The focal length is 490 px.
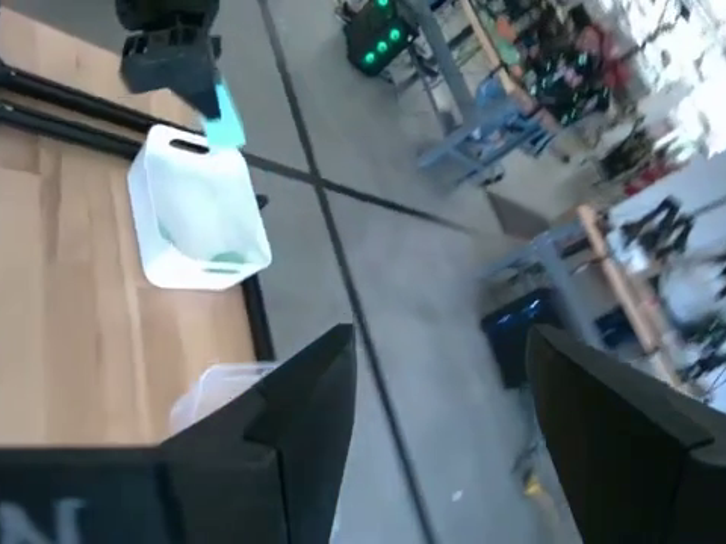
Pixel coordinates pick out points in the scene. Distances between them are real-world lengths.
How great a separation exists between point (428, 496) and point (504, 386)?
1081 millimetres

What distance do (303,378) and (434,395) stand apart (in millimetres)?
2377

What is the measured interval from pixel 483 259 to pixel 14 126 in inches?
127.31

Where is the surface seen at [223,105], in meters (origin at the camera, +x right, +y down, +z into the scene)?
(-0.118, -0.142, 0.422)

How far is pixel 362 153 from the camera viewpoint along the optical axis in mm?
2996

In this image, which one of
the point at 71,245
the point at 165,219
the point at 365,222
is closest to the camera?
the point at 71,245

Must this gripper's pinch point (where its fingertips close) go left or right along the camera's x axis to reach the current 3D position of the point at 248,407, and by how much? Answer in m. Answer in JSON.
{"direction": "left", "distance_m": 0.032}

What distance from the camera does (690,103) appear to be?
3.491 metres

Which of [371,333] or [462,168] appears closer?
[371,333]

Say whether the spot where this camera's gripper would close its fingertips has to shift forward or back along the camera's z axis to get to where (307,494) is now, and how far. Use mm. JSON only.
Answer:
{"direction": "back", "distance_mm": 31}

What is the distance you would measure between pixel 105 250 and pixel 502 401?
2.605 meters

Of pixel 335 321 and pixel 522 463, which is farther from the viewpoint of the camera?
pixel 522 463

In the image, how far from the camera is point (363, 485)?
1780 millimetres

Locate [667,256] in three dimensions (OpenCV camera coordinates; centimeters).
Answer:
(182.0, -9.5, 281.2)

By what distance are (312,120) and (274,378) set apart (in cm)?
283.0

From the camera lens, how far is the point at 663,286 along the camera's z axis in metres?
2.902

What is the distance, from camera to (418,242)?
9.703 ft

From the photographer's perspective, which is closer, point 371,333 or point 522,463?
point 371,333

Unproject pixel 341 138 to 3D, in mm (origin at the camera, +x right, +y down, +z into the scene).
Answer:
(-125, -783, 2879)

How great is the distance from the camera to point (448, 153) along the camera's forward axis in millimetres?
3587

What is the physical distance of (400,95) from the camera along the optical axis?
384.9 centimetres

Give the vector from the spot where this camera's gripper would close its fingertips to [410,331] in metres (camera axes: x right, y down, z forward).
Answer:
(0.226, 0.282, 2.348)

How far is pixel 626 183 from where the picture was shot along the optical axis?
417.2 cm

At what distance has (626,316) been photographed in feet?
8.684

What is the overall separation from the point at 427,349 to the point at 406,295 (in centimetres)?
30.8

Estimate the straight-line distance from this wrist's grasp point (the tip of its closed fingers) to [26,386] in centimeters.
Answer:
48.9

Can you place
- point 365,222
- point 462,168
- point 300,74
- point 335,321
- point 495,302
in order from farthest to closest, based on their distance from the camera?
point 462,168, point 495,302, point 300,74, point 365,222, point 335,321
